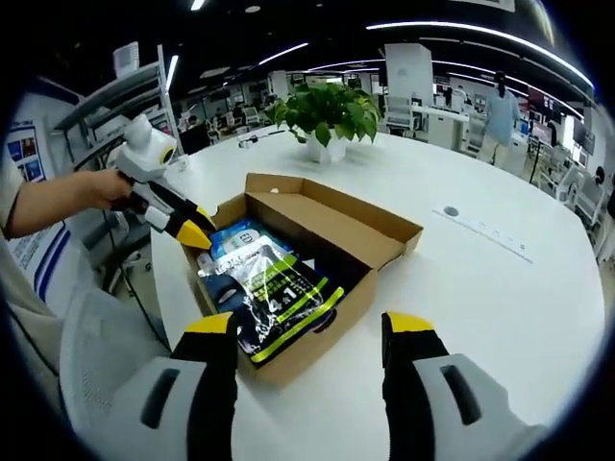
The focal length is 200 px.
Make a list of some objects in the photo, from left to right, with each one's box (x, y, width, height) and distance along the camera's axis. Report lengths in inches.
- cardboard box: [184, 174, 239, 211], 7.3 in
- black plastic pouch: [198, 236, 146, 132], 8.3 in
- blue plastic package: [209, 218, 83, 42], 14.6 in
- white office chair: [209, 118, 12, 26], 190.6 in
- white office chair: [243, 107, 17, 19], 200.1 in
- green potted plant: [269, 84, 112, 78], 21.5 in
- white office chair: [384, 96, 30, 41], 103.7 in
- white desk: [411, 106, 58, 17], 90.8 in
- white office chair: [451, 89, 15, 24], 125.0 in

